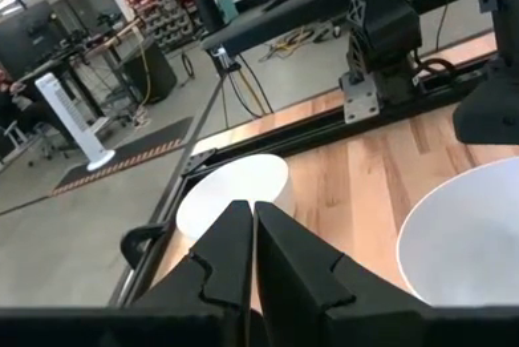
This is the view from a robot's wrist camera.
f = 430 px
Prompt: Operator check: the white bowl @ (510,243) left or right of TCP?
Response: right

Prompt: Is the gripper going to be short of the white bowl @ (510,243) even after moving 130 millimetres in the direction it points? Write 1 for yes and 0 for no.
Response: 1

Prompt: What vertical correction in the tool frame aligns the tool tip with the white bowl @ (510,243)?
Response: down: 132 millimetres

